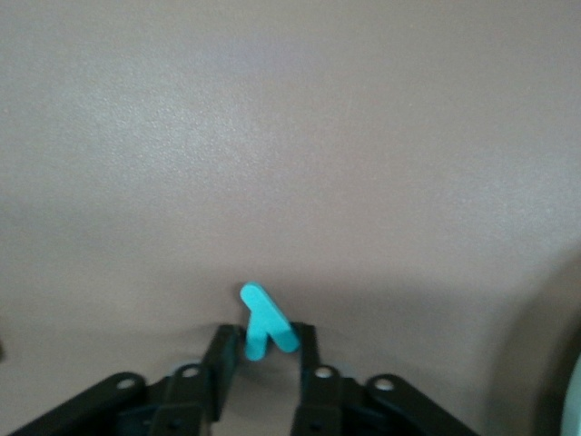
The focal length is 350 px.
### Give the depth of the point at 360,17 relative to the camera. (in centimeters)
16.1 cm.

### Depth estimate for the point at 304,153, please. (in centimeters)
16.0 cm.

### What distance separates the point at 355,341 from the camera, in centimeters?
16.1 cm.

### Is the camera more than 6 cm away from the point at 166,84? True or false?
True.

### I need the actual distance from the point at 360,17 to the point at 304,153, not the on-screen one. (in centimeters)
6.9 cm.

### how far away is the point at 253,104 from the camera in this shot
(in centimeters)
16.0 cm.

